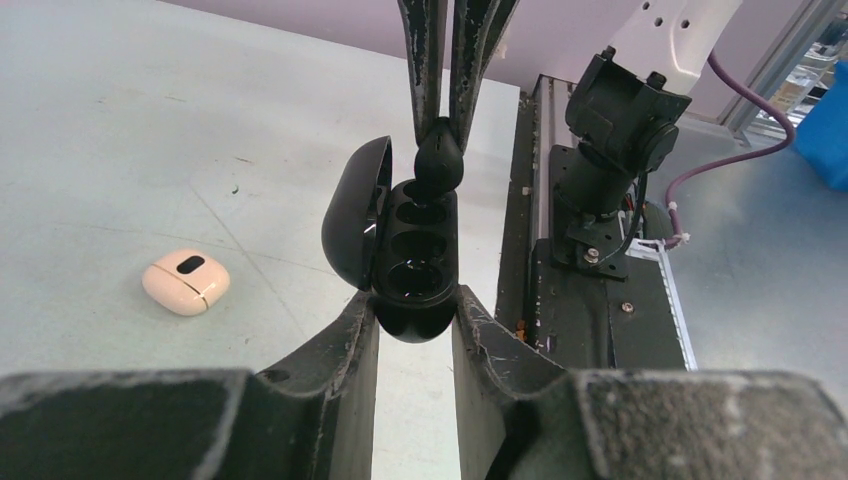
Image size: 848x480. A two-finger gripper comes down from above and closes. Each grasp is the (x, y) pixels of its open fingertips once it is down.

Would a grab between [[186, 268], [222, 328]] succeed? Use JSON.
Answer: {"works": false, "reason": "finger_hits_object"}

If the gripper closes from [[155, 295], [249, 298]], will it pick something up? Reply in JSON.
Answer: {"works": false, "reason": "finger_hits_object"}

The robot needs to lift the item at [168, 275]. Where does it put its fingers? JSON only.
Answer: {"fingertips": [[145, 339], [236, 250]]}

